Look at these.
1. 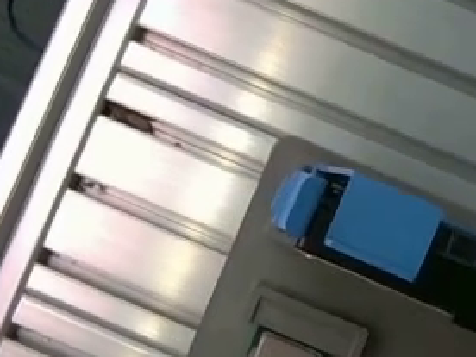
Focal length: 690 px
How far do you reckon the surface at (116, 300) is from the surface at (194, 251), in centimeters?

4.6cm

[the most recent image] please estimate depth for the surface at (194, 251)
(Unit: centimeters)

34.3cm

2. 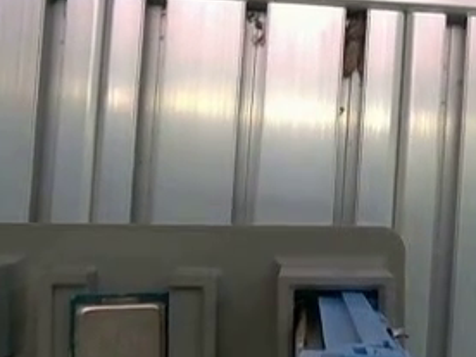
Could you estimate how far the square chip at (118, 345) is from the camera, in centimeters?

25.6cm

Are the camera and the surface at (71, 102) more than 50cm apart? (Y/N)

N

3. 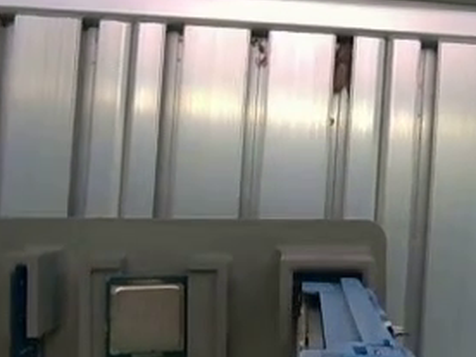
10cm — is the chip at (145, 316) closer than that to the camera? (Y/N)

N

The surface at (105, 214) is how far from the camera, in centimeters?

32.7cm

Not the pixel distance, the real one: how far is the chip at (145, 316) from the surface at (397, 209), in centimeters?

12.3cm

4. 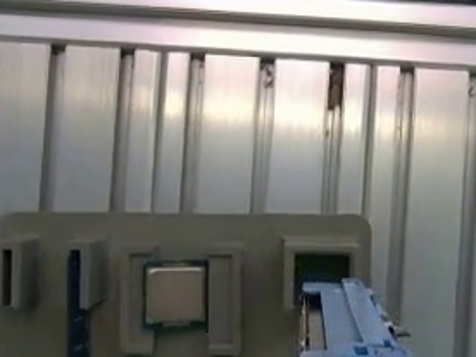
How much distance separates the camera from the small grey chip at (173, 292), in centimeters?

37.4cm

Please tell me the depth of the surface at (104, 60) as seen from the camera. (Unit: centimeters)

40.0cm

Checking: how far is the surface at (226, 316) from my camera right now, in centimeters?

37.3cm

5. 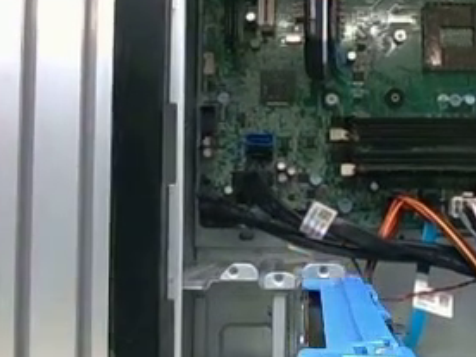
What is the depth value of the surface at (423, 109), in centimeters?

40.7cm

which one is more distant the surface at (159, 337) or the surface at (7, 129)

The surface at (7, 129)

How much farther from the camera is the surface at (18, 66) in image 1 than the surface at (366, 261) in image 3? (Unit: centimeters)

94.8cm

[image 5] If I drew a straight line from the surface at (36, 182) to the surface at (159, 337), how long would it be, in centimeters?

22.2cm

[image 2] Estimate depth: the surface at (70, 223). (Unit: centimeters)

26.7cm

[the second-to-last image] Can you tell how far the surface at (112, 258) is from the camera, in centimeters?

38.4cm

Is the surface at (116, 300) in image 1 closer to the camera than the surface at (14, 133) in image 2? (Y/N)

N

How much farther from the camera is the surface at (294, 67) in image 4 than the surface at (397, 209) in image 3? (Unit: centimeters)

7.6cm

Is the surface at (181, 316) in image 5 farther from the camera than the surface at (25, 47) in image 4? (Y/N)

N

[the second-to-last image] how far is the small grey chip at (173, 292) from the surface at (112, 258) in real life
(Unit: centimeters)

3.9cm

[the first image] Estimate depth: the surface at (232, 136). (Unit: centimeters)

34.3cm

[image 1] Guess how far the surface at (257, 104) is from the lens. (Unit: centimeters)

34.2cm

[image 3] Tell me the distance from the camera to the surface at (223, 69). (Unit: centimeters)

32.4cm

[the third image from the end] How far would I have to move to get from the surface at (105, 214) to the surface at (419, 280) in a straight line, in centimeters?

14.9cm

